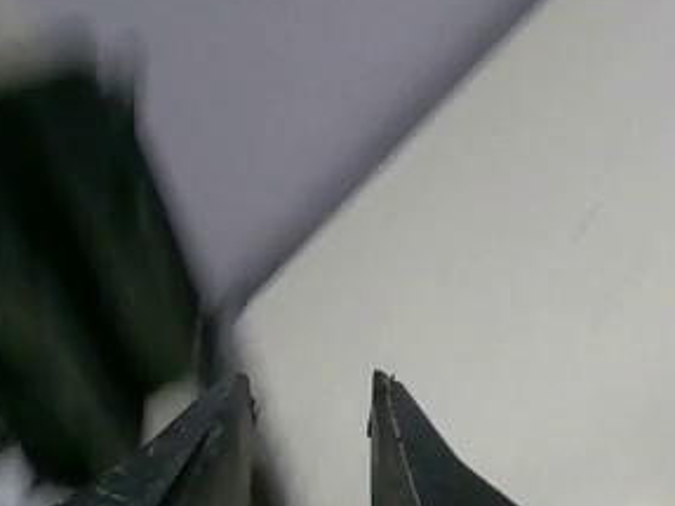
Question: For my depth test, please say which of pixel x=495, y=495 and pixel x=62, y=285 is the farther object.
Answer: pixel x=62, y=285

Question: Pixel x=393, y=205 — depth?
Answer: 81 cm

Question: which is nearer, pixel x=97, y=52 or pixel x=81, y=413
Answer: pixel x=81, y=413

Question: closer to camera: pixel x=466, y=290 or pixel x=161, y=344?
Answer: pixel x=161, y=344

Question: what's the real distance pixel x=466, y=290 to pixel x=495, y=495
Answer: 61 cm

